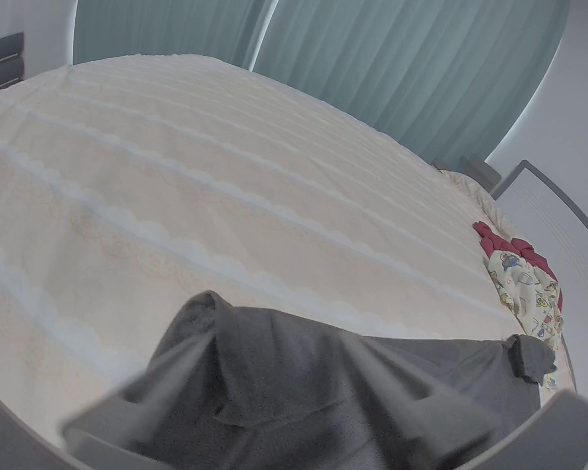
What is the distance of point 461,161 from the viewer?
133.4cm

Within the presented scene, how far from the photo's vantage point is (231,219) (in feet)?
0.501

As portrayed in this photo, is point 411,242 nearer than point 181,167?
No

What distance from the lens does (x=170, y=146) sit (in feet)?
0.598

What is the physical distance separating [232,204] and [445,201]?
66.5 cm

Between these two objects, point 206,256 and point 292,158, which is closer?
point 206,256

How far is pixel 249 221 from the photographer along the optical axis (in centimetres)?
16.0

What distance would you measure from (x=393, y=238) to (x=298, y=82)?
1.236 meters

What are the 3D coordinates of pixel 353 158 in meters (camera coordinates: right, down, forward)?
(0.122, -0.153, 0.396)

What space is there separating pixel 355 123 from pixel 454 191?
0.538 m

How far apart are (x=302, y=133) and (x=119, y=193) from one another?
0.332 m

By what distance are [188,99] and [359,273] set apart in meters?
0.374

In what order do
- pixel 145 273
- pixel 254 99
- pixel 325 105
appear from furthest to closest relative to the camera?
pixel 325 105
pixel 254 99
pixel 145 273

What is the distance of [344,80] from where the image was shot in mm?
1038

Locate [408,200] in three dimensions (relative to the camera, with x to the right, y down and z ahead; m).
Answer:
(0.223, -0.065, 0.375)

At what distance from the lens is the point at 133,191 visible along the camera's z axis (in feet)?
0.420

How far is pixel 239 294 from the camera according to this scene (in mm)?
117

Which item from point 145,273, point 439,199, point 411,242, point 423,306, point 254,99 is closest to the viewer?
point 145,273

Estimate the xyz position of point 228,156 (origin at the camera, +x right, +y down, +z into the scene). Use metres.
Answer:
(-0.071, -0.086, 0.212)

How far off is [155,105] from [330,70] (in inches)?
45.86

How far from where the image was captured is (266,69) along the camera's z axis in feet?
3.339

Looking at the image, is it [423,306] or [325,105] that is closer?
[423,306]

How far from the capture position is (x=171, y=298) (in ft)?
0.317
